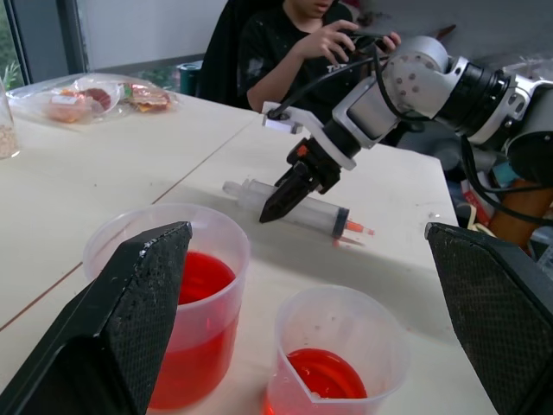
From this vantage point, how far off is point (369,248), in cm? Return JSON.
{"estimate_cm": 40.2}
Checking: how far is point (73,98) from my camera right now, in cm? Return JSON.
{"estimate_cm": 52.8}
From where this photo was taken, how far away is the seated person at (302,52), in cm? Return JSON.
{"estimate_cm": 84.8}
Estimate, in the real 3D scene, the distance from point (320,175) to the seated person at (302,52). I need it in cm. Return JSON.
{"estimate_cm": 59.8}
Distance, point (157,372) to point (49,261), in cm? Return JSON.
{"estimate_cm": 29.7}
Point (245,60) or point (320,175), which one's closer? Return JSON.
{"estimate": "point (320,175)"}
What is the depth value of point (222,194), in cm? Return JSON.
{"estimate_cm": 44.8}
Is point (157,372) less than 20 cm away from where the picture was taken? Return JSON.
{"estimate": true}
